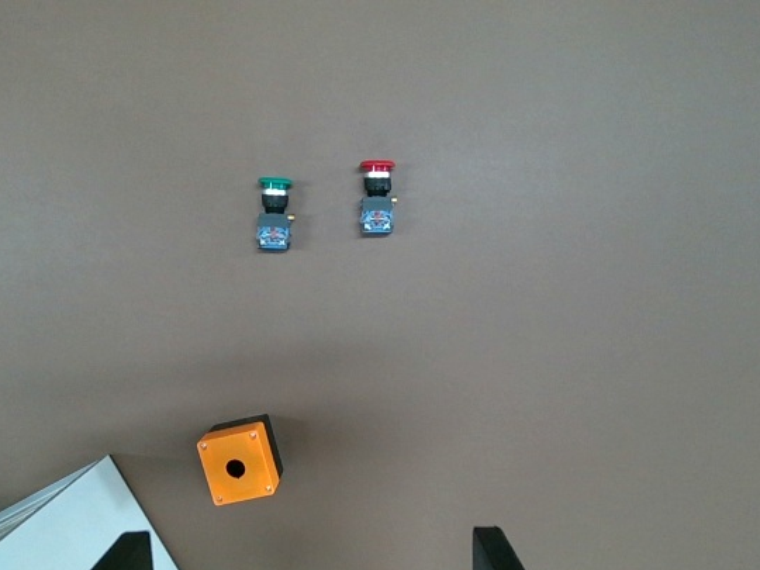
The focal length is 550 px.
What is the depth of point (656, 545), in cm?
66.6
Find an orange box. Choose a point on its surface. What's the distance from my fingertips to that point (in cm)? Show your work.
Where the fingertips would meet: at (313, 538), depth ≈ 16.4 cm
Orange box: at (238, 451), depth ≈ 61.1 cm
Ahead = object depth − fingertip depth = 61.1 − 16.4 = 44.7 cm
Right of the fingertips ≈ -11.4 cm
Down from the fingertips ≈ 6.5 cm
Straight-line distance = √(ahead² + right² + down²) = √(44.7² + (-11.4)² + 6.5²) = 46.6 cm
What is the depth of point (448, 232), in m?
0.62
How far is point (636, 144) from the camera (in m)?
0.59
